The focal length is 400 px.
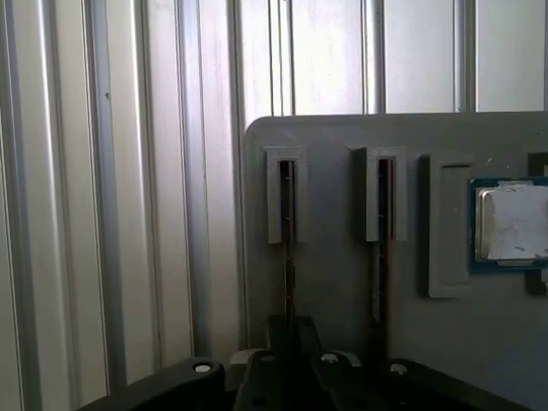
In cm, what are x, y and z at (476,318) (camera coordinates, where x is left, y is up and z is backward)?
(-8.7, -4.8, -17.4)

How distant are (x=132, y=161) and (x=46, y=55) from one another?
0.059m

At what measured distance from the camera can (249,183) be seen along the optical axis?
169 mm

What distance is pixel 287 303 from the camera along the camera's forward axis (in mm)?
166

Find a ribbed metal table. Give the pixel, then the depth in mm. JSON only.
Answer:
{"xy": [89, 182], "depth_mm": 172}

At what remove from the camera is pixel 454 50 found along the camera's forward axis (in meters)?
0.172

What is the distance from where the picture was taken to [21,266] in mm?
173

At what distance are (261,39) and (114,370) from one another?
0.160 meters

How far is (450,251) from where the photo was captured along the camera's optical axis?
162 mm

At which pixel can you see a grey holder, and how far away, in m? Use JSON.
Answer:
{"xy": [342, 293], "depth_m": 0.171}

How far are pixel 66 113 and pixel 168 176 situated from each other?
52 millimetres

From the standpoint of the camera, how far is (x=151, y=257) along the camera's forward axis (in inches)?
6.87

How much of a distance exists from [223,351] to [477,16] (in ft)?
0.596

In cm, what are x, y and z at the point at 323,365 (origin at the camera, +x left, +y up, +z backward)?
(-1.3, -4.4, -11.0)

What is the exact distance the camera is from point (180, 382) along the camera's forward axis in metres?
0.096

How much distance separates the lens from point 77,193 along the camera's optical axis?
0.172 m
